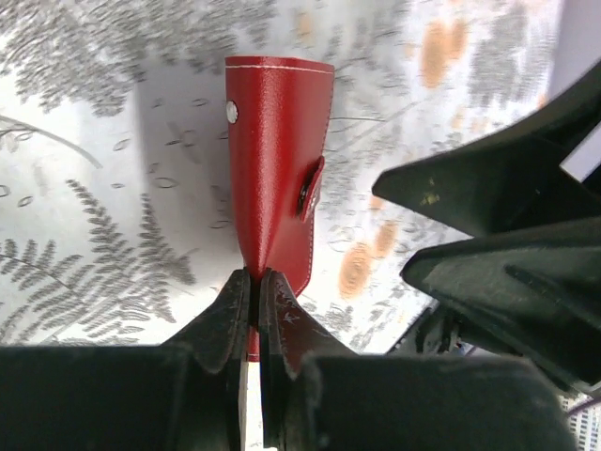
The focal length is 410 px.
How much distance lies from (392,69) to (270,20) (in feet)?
0.380

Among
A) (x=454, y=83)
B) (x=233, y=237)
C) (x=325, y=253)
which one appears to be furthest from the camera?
(x=454, y=83)

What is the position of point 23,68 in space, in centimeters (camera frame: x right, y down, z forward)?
(-8.2, -4.7, 11.2)

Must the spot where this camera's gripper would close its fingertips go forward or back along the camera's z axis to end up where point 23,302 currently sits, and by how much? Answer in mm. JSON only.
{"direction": "back", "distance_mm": 23}

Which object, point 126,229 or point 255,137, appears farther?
point 126,229

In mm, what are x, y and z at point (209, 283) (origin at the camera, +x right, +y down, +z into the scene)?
(-43, 27, 187)

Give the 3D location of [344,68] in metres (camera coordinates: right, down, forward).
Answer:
(0.024, -0.088, 0.231)

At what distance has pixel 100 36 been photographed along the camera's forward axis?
127 mm

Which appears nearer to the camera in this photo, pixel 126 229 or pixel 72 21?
pixel 72 21

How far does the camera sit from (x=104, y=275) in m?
0.145

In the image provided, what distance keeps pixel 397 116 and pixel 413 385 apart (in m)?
0.278

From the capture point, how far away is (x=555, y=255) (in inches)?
5.59

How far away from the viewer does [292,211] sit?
0.140 meters

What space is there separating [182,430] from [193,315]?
15.6 centimetres

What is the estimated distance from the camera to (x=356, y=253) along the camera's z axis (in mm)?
286

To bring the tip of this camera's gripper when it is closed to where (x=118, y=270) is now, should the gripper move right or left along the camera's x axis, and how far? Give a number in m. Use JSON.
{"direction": "left", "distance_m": 0.054}

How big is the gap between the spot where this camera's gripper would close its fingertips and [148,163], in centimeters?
6.1

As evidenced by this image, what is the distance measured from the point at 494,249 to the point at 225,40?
131 millimetres

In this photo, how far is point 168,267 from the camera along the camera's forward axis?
0.547 feet

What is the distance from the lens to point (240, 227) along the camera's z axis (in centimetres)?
13.1

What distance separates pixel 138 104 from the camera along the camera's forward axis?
0.142 m

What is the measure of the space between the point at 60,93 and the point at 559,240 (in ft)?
0.551

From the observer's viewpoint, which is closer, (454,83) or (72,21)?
(72,21)

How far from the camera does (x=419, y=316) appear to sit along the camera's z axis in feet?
1.342

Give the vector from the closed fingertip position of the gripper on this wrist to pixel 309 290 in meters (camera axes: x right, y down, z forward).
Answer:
(0.021, 0.020, 0.104)

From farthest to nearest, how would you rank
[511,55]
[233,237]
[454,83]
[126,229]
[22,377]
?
[511,55] > [454,83] > [233,237] > [126,229] > [22,377]

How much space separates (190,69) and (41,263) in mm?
90
